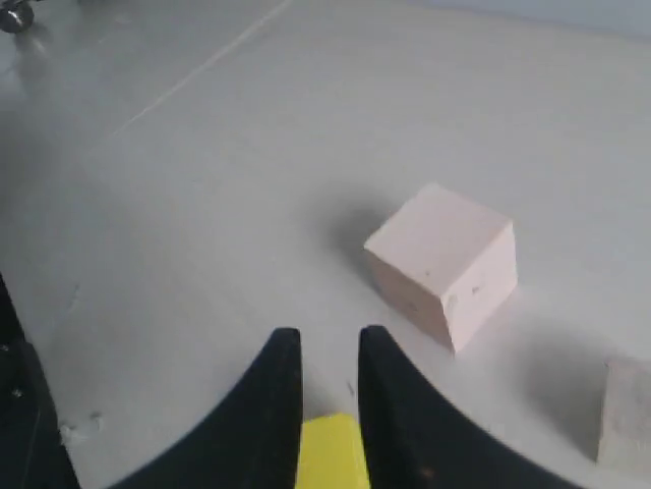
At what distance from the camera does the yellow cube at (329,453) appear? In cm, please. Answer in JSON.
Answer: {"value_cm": 32.5}
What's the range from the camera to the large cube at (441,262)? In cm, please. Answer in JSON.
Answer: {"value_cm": 36.6}
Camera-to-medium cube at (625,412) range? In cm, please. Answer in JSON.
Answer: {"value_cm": 29.7}
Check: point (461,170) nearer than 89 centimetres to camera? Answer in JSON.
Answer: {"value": true}
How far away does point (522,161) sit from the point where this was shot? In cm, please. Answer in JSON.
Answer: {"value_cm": 50.7}
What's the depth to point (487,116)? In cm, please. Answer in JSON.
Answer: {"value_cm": 56.8}
